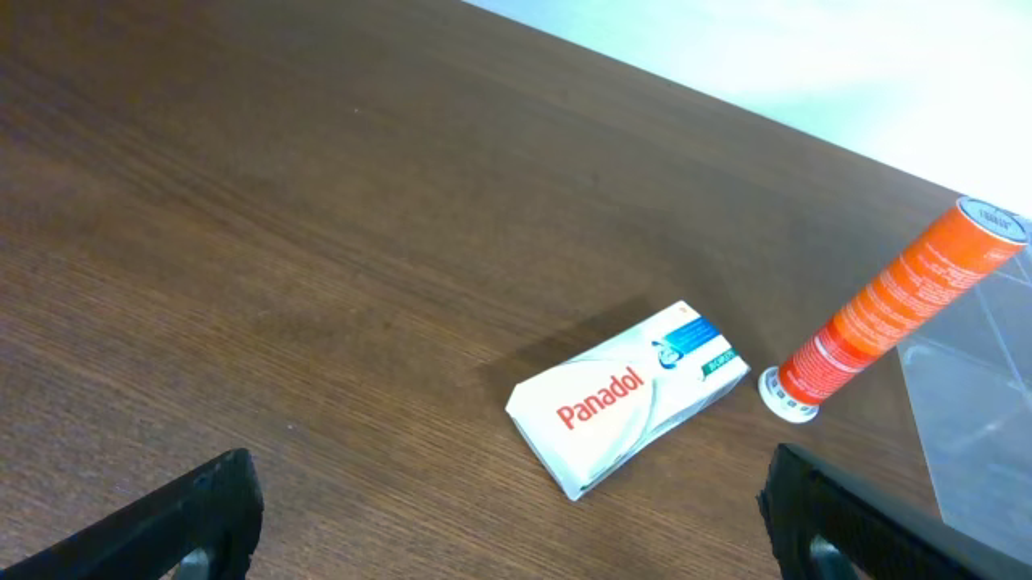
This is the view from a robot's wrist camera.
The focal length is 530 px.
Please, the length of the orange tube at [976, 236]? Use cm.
13.7 centimeters.
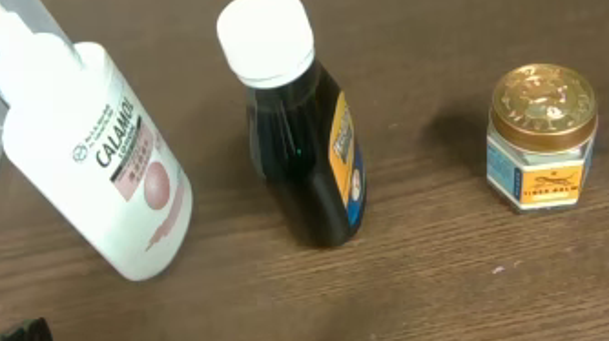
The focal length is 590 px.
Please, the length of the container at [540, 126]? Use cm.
5.9 centimeters.
